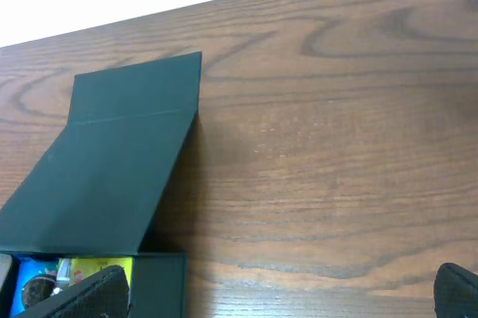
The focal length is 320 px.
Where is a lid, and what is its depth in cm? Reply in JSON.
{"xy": [79, 208], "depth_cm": 31.5}
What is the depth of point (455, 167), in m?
0.283
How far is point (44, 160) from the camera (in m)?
0.386
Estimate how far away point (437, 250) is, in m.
0.272
